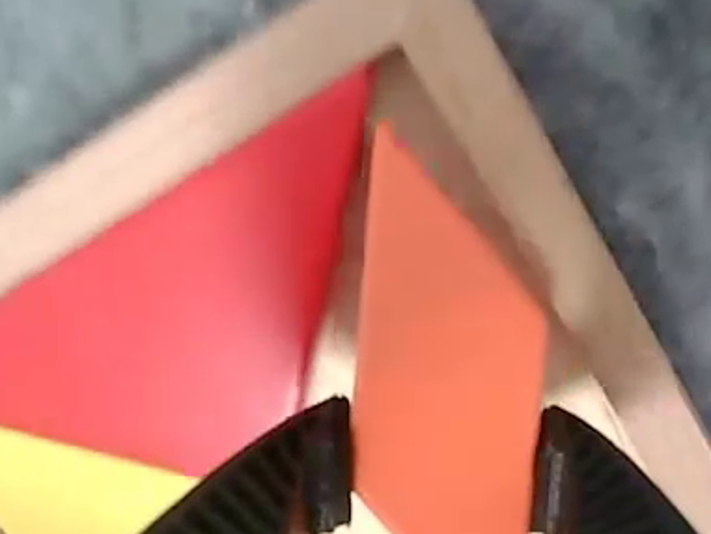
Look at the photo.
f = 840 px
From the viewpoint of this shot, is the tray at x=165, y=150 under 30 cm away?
yes
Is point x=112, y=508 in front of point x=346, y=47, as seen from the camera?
no
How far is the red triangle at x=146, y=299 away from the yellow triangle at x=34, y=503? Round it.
5 cm
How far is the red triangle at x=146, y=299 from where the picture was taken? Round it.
14 cm
